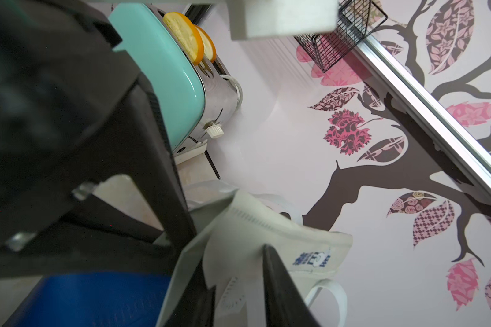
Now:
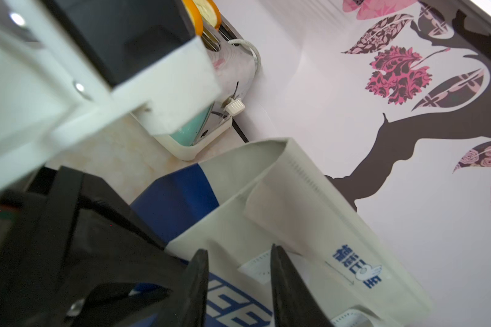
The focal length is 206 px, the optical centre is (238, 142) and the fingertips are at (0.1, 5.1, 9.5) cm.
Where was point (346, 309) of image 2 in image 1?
[311, 288]
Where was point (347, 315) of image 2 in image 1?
[314, 289]
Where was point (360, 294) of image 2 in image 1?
[318, 273]
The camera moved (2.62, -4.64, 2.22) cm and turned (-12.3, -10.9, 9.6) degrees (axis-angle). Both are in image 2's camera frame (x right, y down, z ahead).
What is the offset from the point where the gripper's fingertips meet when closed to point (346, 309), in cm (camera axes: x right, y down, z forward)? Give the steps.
Match in image 1: (311, 288)
Lens distortion: small
Corrected for the turn = (311, 288) rotated by (12.3, 10.9, -9.6) degrees = (367, 223)
Shift in y = 223 − 309 = -86 px
Pixels from centre = 223 − 142 = 81 px
Depth = (focal length × move down − pixels from centre × move ahead) ÷ shift = (206 × (-4.64) − 81 × 2.22) ÷ (-86) = (-955.84 − 179.82) ÷ (-86) = -1135.66 ÷ (-86) = 13.2 cm
Right of the camera ≈ 6.9 cm
Down from the camera ≈ 10.0 cm
From the fingertips = (right, down, depth) − fingertips = (6.9, 10.0, 13.2) − (0.1, 5.1, 9.5) = (6.8, 4.9, 3.7) cm
Would the fingertips close on that exact spot? no
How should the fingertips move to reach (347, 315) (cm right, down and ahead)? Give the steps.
Match in image 1: (314, 289)
Lens distortion: small
Corrected for the turn = (314, 289) rotated by (12.3, 10.9, -9.6) degrees = (371, 224)
Shift in y = 224 − 315 = -91 px
Pixels from centre = 224 − 142 = 82 px
Depth = (focal length × move down − pixels from centre × move ahead) ÷ shift = (206 × (-4.64) − 82 × 2.22) ÷ (-91) = (-955.84 − 182.04) ÷ (-91) = -1137.88 ÷ (-91) = 12.5 cm
Right of the camera ≈ 6.6 cm
Down from the camera ≈ 9.8 cm
From the fingertips = (right, down, depth) − fingertips = (6.6, 9.8, 12.5) − (0.1, 5.1, 9.5) = (6.5, 4.7, 3.0) cm
Would the fingertips close on that exact spot? no
